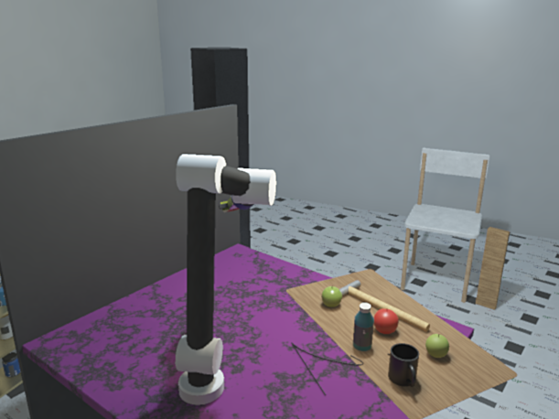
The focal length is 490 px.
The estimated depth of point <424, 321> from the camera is 1.45 m.
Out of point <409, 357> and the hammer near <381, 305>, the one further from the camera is the hammer near <381, 305>.
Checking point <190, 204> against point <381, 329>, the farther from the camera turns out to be point <381, 329>.
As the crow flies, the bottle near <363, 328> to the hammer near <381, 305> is 0.23 m.
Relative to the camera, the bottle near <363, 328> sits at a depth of 1.33 m.
